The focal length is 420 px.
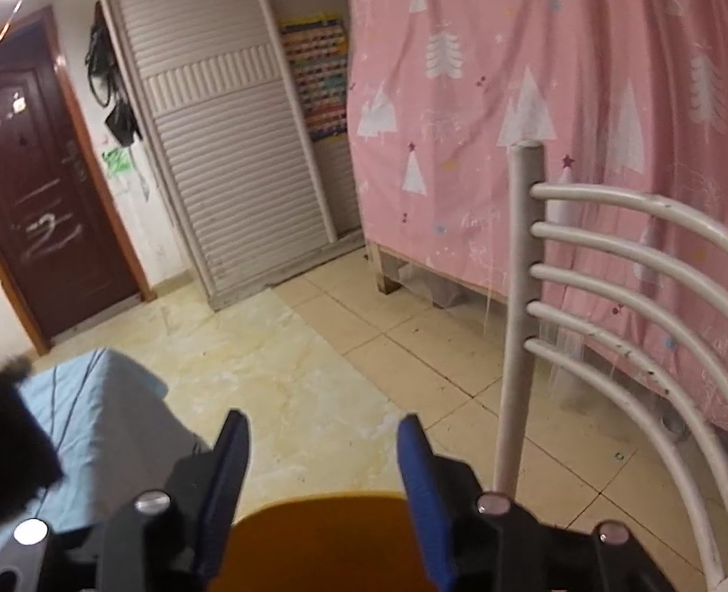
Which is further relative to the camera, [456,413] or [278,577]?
[456,413]

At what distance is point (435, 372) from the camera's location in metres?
1.338

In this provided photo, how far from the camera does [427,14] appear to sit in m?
1.076

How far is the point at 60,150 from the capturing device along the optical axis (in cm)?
186.3

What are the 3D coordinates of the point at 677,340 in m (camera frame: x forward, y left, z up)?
(0.203, -0.194, -0.022)

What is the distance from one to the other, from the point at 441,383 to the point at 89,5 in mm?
2643

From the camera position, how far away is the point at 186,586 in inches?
2.24

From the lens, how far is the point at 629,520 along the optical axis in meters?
0.727

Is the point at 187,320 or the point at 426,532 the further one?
the point at 187,320

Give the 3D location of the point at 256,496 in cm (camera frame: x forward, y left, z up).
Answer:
(102.0, 28.6, -54.3)

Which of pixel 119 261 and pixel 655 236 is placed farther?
pixel 119 261

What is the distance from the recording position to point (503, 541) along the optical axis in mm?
64

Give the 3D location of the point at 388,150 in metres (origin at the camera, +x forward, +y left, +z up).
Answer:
(1.416, -0.094, 0.510)

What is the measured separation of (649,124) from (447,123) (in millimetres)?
638

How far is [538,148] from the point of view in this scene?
301 mm

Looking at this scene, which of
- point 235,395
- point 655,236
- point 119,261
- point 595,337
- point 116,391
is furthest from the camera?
point 119,261

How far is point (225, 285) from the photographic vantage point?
2.024 m

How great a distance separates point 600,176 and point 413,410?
0.826 meters

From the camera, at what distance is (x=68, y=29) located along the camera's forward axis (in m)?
1.564

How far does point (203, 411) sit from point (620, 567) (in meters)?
1.503

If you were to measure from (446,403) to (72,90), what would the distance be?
7.993ft

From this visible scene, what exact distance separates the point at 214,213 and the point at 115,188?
0.786m

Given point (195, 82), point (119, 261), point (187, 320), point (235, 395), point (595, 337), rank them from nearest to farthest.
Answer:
point (595, 337), point (235, 395), point (195, 82), point (187, 320), point (119, 261)
